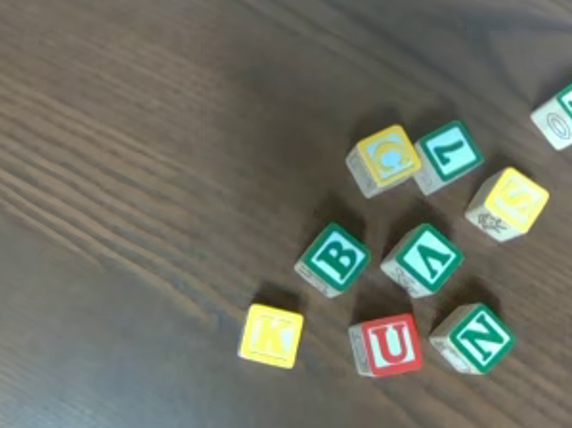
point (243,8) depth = 41.3 cm.
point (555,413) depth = 38.2 cm.
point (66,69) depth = 38.8 cm.
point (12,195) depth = 36.5 cm.
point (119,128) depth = 38.4 cm.
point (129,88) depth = 39.1 cm.
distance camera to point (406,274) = 36.1 cm.
